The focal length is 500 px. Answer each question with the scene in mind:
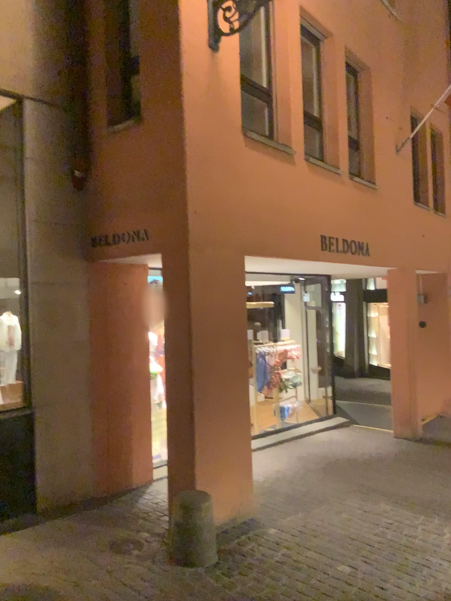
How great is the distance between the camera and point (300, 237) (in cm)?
486

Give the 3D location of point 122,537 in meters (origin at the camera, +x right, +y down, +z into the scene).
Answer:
(-0.73, 1.73, 3.56)

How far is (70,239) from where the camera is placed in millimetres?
4316

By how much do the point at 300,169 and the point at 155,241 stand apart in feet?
6.45

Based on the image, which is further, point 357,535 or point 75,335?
point 75,335

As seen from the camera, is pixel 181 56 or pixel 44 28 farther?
pixel 44 28

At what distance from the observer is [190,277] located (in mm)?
3777

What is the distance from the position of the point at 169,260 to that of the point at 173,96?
123 centimetres

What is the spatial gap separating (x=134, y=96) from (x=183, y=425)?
2.66m

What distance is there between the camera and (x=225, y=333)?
409 centimetres

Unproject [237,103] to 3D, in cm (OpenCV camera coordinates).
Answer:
(11, -165, 434)

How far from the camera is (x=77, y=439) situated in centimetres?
436

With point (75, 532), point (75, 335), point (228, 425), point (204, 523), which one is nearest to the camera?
point (204, 523)

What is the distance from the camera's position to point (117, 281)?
4734mm

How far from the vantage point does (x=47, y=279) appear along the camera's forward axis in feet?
13.7

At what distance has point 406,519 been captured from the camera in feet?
13.5

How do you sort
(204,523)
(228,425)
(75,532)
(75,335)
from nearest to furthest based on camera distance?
(204,523) → (75,532) → (228,425) → (75,335)

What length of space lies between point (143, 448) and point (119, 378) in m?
0.71

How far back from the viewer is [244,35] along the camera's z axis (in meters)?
4.50

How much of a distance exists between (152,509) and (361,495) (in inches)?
75.4

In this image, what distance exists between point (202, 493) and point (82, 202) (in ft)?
8.45

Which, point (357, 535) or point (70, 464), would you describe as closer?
point (357, 535)

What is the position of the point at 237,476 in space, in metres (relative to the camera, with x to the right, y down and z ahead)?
(0.10, 1.50, 4.11)
